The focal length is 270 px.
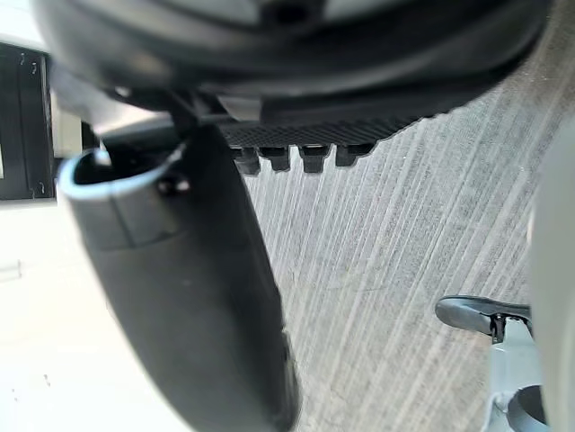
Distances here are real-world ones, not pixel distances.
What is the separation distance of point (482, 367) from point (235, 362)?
701 mm

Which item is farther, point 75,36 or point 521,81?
point 521,81

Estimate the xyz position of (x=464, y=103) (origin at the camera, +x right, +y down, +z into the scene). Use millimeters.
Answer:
(39, -27, 62)

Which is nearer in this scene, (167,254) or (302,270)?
(167,254)

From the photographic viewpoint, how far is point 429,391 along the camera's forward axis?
63.7 cm

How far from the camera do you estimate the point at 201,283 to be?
0.175 ft

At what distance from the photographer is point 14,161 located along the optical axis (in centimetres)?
93.4

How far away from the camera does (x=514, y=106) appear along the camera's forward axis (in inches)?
19.11

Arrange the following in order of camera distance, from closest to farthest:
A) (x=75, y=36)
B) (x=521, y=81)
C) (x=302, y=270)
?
1. (x=75, y=36)
2. (x=521, y=81)
3. (x=302, y=270)

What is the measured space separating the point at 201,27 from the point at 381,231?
66.8 cm

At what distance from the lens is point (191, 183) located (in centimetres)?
4.8

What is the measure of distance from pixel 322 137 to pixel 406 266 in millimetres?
626

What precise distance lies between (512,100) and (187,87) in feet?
2.062

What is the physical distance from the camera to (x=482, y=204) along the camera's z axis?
53.4cm

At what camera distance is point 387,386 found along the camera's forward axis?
0.706 m

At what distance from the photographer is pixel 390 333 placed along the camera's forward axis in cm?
68.4

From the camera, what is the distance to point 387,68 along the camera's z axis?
1.86 inches

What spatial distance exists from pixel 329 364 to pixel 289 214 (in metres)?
0.464

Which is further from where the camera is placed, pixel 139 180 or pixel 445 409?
pixel 445 409

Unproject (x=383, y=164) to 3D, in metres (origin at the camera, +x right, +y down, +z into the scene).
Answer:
(0.211, -0.135, 0.644)

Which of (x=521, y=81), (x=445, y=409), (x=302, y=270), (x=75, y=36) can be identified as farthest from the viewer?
(x=302, y=270)

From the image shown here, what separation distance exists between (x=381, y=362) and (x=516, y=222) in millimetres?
457

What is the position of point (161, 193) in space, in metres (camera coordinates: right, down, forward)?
(-0.022, -0.005, 0.046)
